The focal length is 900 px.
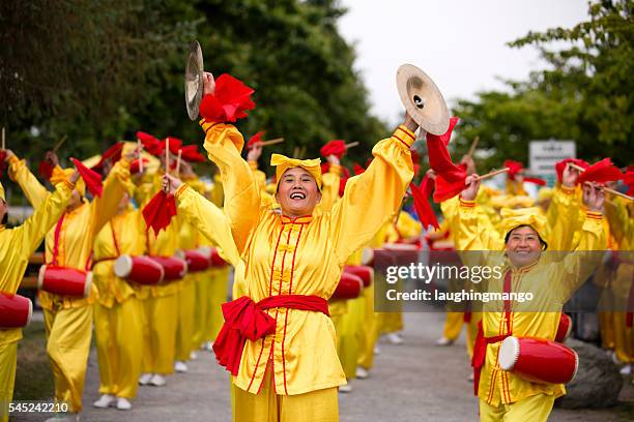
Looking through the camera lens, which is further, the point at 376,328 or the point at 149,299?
the point at 376,328

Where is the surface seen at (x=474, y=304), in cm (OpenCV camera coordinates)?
(158, 94, 907)

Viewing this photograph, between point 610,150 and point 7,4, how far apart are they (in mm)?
9709

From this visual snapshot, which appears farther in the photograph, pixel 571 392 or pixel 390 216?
pixel 571 392

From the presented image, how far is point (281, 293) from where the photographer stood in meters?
4.83

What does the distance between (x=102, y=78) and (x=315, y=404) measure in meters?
6.87

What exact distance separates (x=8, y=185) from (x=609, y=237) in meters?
8.14

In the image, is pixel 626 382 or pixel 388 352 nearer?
pixel 626 382

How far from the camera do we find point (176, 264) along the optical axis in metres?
10.0

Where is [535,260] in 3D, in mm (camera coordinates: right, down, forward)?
(1463, 330, 6070)

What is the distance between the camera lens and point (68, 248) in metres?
8.04

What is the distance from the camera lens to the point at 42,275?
7770 mm

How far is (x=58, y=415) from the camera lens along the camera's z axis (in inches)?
297

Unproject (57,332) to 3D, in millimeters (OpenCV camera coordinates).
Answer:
(-2237, 1049, 7801)

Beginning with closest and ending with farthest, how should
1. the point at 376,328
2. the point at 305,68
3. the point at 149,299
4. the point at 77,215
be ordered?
the point at 77,215
the point at 149,299
the point at 376,328
the point at 305,68

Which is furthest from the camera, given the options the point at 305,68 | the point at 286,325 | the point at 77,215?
the point at 305,68

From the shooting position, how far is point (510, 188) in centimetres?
1191

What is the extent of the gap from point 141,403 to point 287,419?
469cm

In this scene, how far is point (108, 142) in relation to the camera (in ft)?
52.4

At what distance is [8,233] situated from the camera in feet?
21.8

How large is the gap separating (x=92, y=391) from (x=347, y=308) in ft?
9.39

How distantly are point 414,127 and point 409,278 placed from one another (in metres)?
4.94

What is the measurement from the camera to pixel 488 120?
2220cm
